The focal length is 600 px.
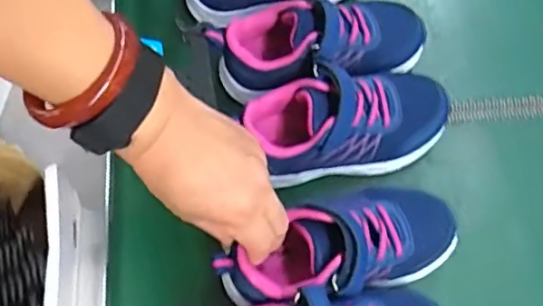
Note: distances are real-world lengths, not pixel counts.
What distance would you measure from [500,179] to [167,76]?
312 millimetres

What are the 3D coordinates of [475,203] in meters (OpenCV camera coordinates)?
(0.173, 0.043, 0.508)

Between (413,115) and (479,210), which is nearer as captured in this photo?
(413,115)

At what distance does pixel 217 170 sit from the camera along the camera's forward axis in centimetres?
34.2

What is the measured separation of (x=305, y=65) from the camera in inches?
17.98

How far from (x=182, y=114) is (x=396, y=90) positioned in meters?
0.189

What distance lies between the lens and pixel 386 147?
456 millimetres

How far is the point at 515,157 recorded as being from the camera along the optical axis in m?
0.506

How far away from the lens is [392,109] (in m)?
0.450

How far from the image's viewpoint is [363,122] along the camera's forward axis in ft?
1.441

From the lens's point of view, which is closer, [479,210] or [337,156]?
[337,156]

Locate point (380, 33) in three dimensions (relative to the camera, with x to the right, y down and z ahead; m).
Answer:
(0.088, -0.097, 0.482)

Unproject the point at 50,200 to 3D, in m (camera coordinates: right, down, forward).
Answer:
(-0.136, 0.029, 0.366)

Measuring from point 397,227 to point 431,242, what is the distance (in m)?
0.027

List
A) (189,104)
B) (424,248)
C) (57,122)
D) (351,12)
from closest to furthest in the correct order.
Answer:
(57,122) → (189,104) → (424,248) → (351,12)

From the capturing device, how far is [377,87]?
0.455 metres

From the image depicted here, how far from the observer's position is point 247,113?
0.427m

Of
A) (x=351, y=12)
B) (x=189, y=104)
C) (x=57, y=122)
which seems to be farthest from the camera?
(x=351, y=12)

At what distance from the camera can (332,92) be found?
0.433 meters

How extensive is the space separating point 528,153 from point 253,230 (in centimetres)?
27.6

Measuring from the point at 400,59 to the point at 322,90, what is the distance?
96 mm

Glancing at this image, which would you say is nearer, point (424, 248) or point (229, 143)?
point (229, 143)

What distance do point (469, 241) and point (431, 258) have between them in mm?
102
